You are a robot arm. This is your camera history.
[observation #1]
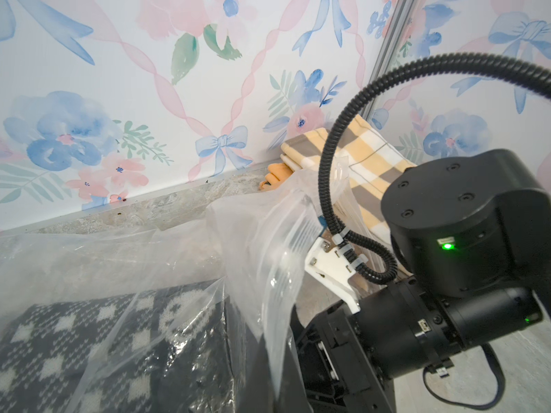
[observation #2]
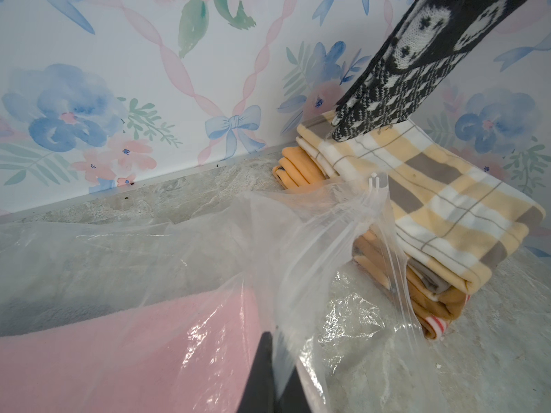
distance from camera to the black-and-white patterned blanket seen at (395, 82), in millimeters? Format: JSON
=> {"result_mm": 330}
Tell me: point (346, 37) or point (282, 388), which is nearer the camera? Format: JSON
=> {"result": "point (282, 388)"}
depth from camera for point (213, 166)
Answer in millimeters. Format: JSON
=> {"result_mm": 569}
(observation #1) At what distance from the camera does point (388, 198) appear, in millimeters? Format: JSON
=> {"result_mm": 150}
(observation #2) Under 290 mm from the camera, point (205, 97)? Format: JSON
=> {"result": false}
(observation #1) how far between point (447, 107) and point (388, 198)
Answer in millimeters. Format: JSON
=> {"result_mm": 649}
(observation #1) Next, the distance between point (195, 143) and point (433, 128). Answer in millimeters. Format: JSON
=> {"result_mm": 651}
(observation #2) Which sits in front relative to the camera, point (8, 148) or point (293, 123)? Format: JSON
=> {"result": "point (8, 148)"}
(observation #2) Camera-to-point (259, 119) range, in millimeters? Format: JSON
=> {"result_mm": 589}
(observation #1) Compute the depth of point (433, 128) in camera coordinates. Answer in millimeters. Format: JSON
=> {"result_mm": 658}
